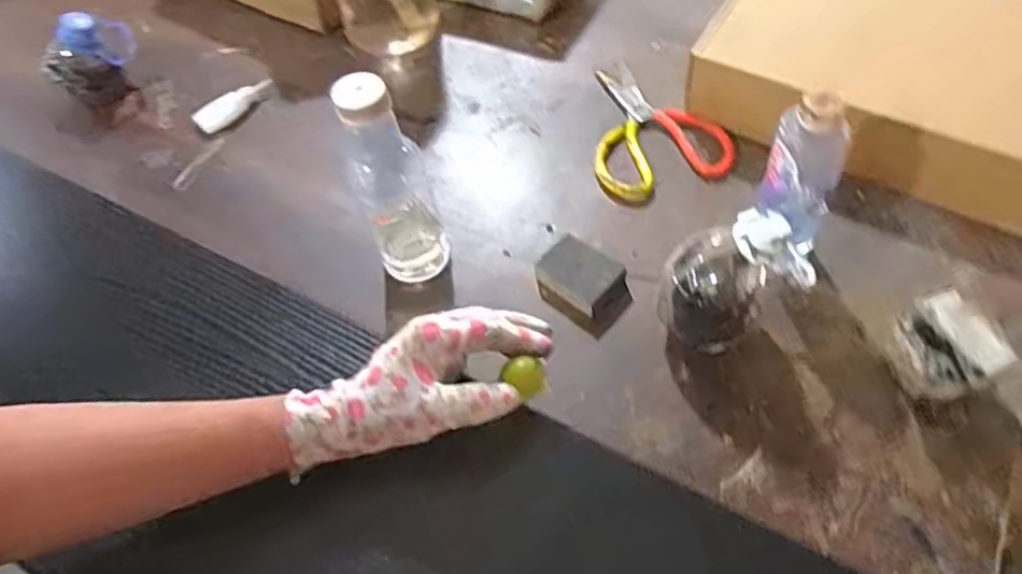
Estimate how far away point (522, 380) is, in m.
0.445
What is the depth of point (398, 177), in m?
0.573
